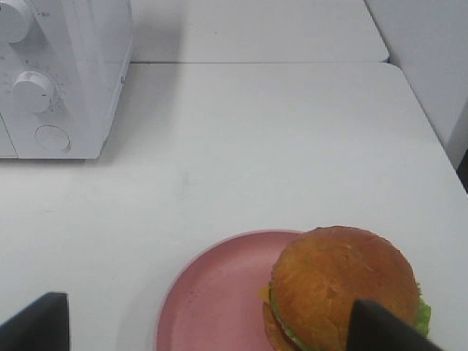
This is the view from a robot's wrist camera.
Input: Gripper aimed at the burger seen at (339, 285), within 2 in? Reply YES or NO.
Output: NO
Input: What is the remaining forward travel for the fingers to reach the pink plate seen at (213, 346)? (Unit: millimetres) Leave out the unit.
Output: 207
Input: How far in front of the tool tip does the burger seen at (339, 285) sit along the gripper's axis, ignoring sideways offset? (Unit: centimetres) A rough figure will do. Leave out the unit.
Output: 16
